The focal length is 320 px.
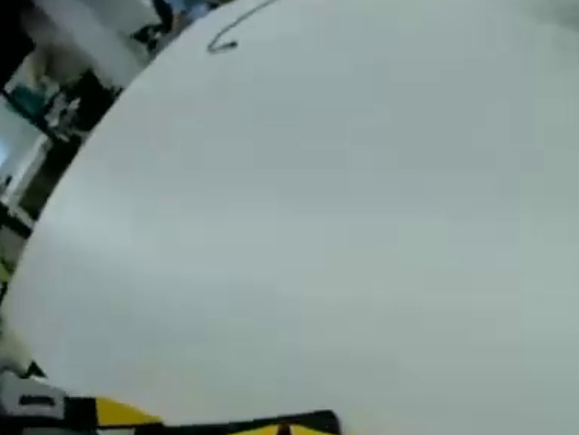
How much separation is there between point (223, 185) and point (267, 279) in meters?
0.120

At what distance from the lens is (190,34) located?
876mm

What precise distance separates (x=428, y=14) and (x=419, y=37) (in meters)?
0.080

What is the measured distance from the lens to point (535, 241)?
0.145 metres

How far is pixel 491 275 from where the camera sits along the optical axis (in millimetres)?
148

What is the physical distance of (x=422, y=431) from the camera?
11.9cm

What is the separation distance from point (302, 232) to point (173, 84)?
526 mm

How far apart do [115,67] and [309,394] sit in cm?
370.1

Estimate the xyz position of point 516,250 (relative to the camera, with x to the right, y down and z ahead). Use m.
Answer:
(0.128, 0.013, 0.148)

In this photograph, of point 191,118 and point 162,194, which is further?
point 191,118

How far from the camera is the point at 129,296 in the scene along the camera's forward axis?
0.273 metres

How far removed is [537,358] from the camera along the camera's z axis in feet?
0.367

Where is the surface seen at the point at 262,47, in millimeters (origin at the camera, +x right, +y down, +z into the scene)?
(-41, -283, 476)

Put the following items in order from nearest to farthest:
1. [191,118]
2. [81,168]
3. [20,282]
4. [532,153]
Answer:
[532,153], [191,118], [20,282], [81,168]

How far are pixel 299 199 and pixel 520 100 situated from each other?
208 millimetres

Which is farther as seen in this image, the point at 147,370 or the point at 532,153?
the point at 147,370

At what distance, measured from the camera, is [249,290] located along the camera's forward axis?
214 mm

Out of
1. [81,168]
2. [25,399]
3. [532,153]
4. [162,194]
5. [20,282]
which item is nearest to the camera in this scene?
[25,399]

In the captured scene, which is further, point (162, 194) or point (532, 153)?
point (162, 194)

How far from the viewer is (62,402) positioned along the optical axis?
0.137m

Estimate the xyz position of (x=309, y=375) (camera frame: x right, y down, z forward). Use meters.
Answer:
(0.012, 0.087, 0.161)

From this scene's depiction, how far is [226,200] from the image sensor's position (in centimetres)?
28.1

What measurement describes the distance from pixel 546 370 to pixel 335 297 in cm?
12.9
